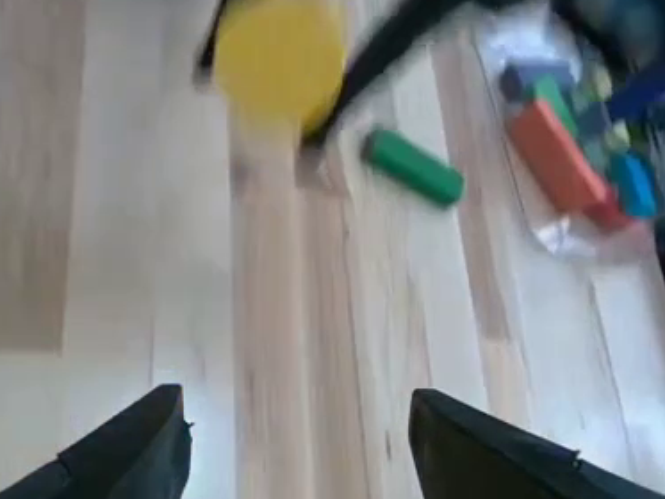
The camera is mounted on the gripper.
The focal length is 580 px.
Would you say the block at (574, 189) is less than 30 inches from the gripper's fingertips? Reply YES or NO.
YES
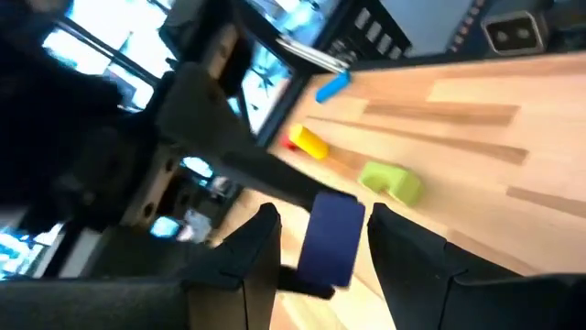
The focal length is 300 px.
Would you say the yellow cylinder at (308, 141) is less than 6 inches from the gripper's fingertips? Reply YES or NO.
NO
